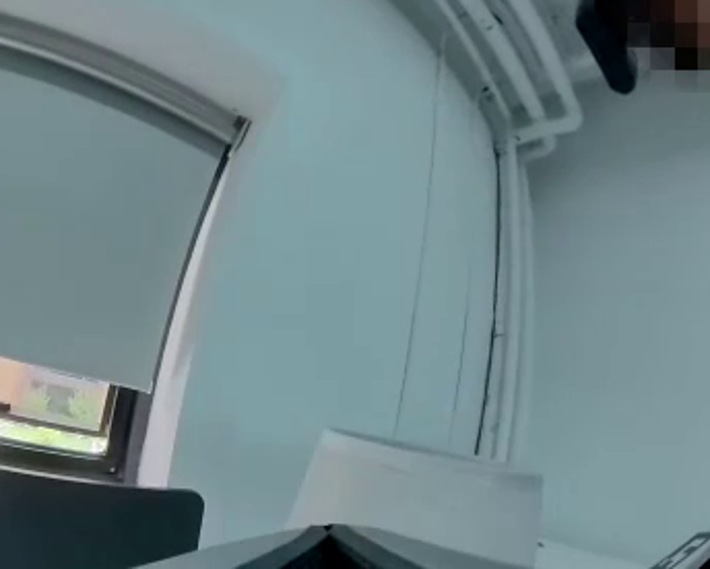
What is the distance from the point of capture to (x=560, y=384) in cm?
113.2

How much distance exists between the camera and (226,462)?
1.293ft

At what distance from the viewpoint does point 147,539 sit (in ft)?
0.756

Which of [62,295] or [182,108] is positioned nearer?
[62,295]

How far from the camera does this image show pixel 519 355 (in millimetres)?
1168

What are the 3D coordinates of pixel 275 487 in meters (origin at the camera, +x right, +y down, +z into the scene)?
(-0.138, 0.343, 0.445)

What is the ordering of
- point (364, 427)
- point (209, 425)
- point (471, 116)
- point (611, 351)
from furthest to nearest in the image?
point (471, 116), point (611, 351), point (364, 427), point (209, 425)

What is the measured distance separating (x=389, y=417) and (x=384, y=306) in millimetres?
270

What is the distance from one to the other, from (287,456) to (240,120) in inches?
29.93

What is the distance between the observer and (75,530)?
185mm

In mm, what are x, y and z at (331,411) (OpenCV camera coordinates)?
(-46, 246, 571)

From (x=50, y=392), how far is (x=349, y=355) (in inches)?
27.28

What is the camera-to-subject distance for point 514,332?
115.6 cm

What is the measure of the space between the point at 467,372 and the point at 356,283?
0.593 meters

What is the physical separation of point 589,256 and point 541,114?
30.31 inches

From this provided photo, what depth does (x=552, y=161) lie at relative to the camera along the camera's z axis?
1.651m

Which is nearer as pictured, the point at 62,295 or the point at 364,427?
the point at 62,295

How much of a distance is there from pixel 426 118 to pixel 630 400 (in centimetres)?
127.1

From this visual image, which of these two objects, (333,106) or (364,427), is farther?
(333,106)

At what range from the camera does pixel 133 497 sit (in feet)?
0.783

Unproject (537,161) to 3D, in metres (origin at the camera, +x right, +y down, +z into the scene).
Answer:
(1.040, -0.757, 1.722)

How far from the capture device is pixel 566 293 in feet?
4.251

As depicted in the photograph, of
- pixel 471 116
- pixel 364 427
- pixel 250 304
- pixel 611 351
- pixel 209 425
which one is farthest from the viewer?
pixel 471 116
